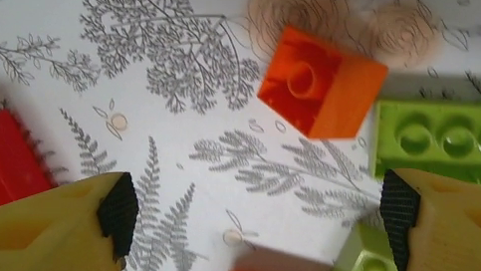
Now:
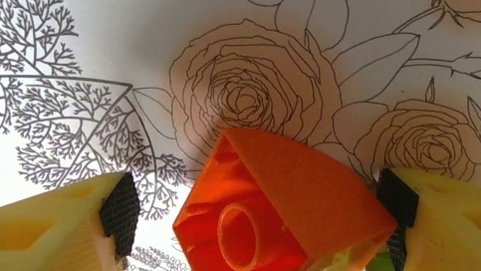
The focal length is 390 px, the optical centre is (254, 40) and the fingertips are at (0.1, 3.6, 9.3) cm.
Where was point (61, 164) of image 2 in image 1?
[176, 77]
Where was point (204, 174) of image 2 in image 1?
[275, 58]
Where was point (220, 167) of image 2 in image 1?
[287, 50]
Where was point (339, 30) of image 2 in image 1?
out of view
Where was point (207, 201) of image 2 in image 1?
[277, 76]
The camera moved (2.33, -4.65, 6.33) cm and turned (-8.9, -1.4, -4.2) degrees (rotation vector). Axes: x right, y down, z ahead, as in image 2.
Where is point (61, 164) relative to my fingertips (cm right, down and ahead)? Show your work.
Same point in image 1: (176, 77)
Lens distortion: small
Without the rotation = (176, 77) rotated by (8.9, 1.4, 4.2) degrees = (186, 11)
Disparity in y = 11 - 164 = -153 px
Pixels from centre = 11 - 40 = -29 px
Depth = (focal length * move down - pixels from centre * move ahead) / disparity = (390 * (-4.65) - (-29) * 6.33) / (-153) = (-1813.5 - (-183.57)) / (-153) = -1629.93 / (-153) = 10.7 cm
Right of the camera = (x - centre x) * depth / focal length = (61 - 254) * 10.7 / 390 = -5.3 cm
Down from the camera = (y - centre y) * depth / focal length = (164 - 40) * 10.7 / 390 = 3.4 cm
From the fingertips = (right, down, depth) - fingertips = (-5.3, 3.4, 10.7) - (0.1, 3.6, 9.3) = (-5.4, -0.2, 1.4) cm
Between the fingers? no
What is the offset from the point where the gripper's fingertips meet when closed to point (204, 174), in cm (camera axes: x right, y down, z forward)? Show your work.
Same point in image 1: (275, 58)
Lens distortion: small
Without the rotation = (275, 58) rotated by (8.9, 1.4, 4.2) degrees = (286, -1)
Disparity in y = -1 - 174 = -175 px
Pixels from centre = -1 - 40 = -41 px
Depth = (focal length * move down - pixels from centre * move ahead) / disparity = (390 * (-4.65) - (-41) * 6.33) / (-175) = (-1813.5 - (-259.53)) / (-175) = -1553.97 / (-175) = 8.9 cm
Right of the camera = (x - centre x) * depth / focal length = (204 - 254) * 8.9 / 390 = -1.1 cm
Down from the camera = (y - centre y) * depth / focal length = (174 - 40) * 8.9 / 390 = 3.1 cm
From the fingertips = (right, down, depth) - fingertips = (-1.1, 3.1, 8.9) - (0.1, 3.6, 9.3) = (-1.2, -0.5, -0.4) cm
Between the fingers? yes
